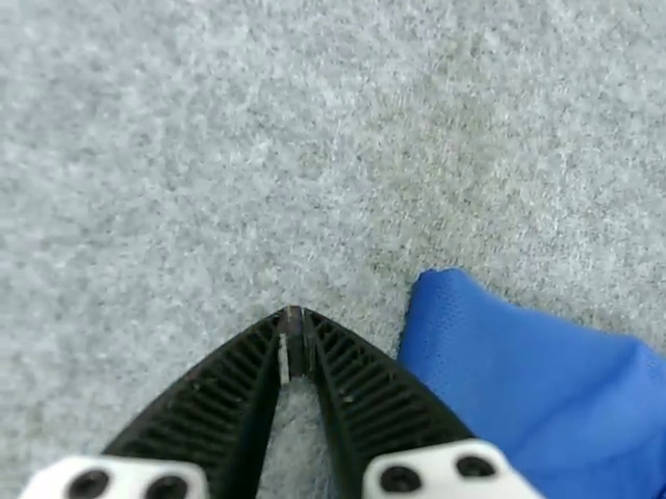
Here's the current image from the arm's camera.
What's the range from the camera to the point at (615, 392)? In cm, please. 14.3cm from the camera.
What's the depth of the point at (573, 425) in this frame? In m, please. The point at (573, 425) sits about 0.140m away.
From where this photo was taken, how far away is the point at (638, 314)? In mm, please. Depth: 171mm.
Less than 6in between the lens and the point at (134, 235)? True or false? true
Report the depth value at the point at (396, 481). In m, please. It's about 0.075m away.
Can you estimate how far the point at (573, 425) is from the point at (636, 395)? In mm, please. About 23mm.
